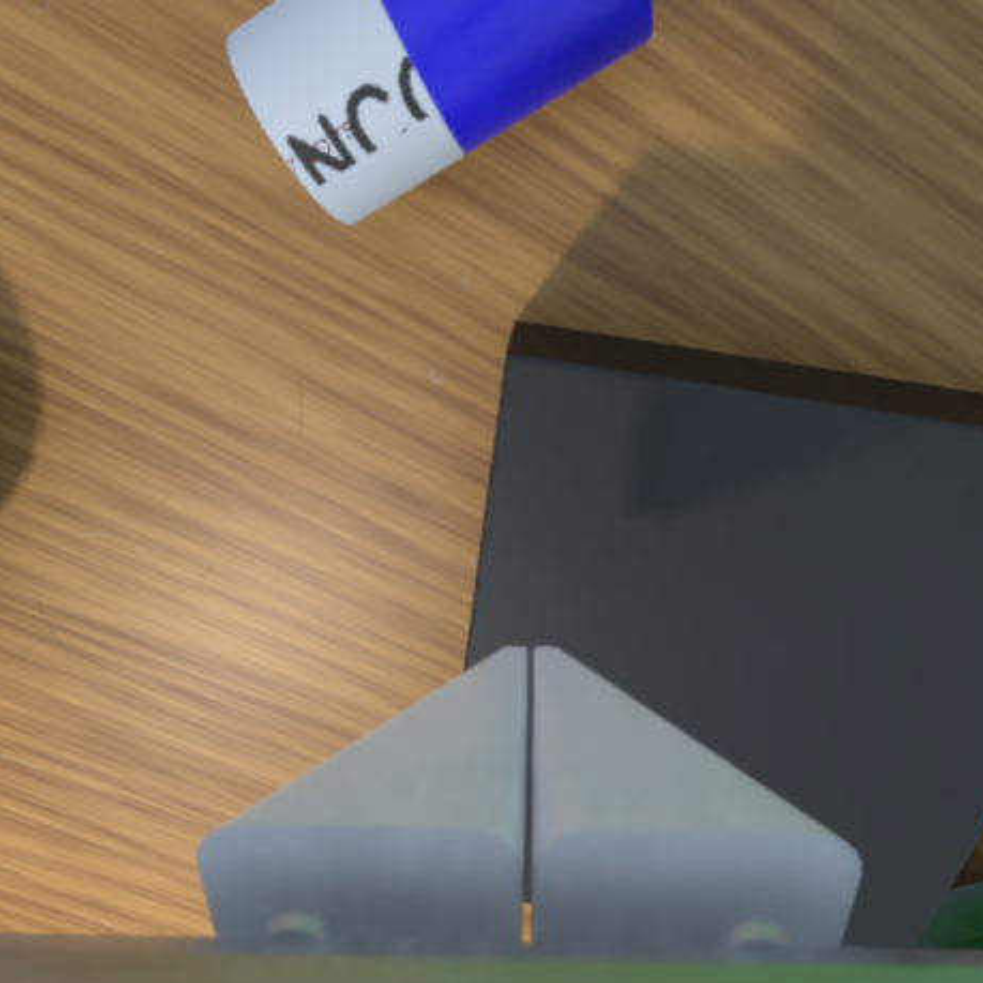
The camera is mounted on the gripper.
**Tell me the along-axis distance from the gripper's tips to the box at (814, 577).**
2.7 cm.

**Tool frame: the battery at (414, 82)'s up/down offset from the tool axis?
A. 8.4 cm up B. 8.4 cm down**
A.

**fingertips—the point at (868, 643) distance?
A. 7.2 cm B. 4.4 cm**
A.

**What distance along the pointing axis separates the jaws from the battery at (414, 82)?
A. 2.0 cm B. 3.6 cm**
B.

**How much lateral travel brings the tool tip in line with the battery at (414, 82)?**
1.8 cm left.

